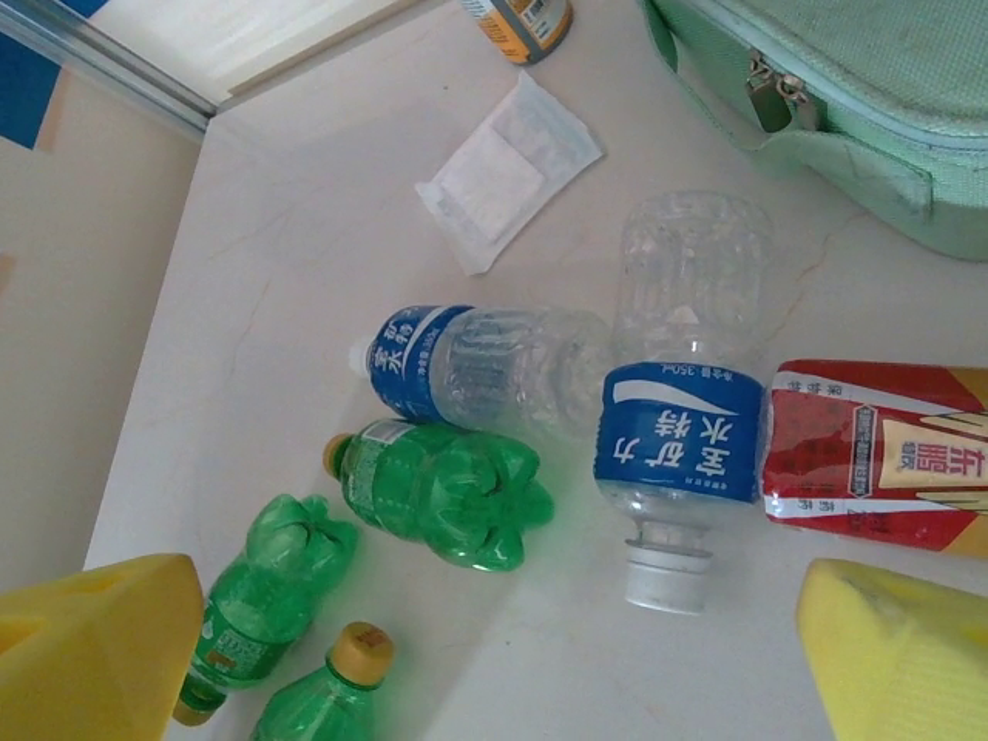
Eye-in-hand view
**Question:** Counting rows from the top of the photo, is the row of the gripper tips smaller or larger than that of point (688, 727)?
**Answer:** The row number is smaller for the gripper tips.

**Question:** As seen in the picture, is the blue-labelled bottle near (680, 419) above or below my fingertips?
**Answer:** In the picture, the blue-labelled bottle near (680, 419) is above the fingertips.

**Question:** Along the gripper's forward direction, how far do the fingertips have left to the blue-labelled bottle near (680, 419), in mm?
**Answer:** That'd be 114 millimeters.

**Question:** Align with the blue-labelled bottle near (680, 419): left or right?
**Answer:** Looks like right.

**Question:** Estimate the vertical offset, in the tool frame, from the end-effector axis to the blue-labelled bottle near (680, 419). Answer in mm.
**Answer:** Move the gripper 39 millimeters down.

